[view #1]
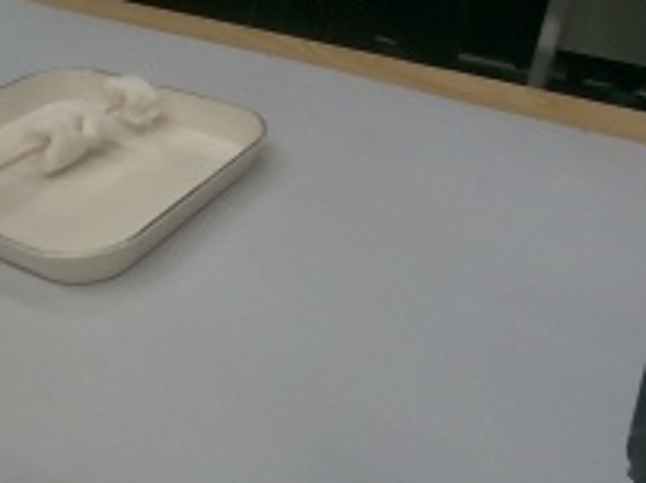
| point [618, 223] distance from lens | 323 mm |
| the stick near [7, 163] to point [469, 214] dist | 219 mm |
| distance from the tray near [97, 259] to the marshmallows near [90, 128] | 134 mm |
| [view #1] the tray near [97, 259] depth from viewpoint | 244 mm |
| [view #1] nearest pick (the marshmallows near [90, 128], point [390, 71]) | the marshmallows near [90, 128] |
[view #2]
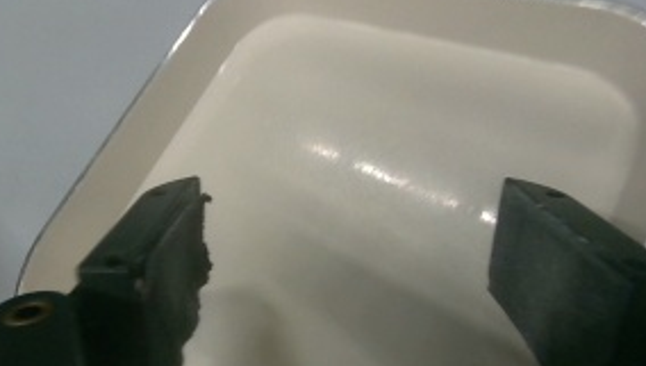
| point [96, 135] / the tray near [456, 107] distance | 137 mm |
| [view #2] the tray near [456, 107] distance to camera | 145 mm |
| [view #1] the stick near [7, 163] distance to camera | 323 mm |
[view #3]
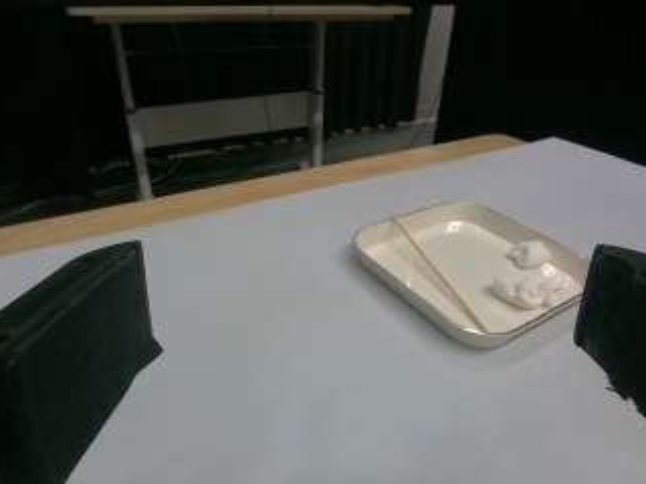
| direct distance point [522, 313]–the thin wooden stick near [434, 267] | 75 mm |
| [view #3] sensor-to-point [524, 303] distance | 313 mm |
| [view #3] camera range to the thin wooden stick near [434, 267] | 357 mm |
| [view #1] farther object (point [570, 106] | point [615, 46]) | point [615, 46] |
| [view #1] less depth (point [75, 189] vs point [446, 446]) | point [446, 446] |
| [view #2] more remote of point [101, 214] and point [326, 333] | point [101, 214] |
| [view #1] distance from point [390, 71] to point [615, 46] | 1338 mm |
